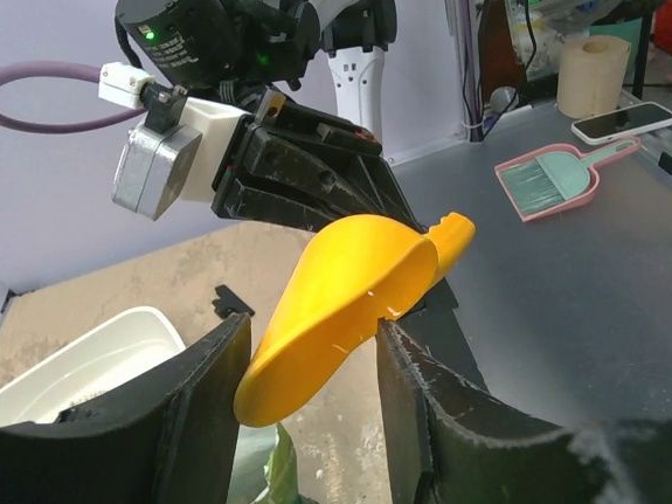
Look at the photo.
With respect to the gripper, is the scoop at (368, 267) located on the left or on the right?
Right
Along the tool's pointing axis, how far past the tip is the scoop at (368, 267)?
3.1 centimeters
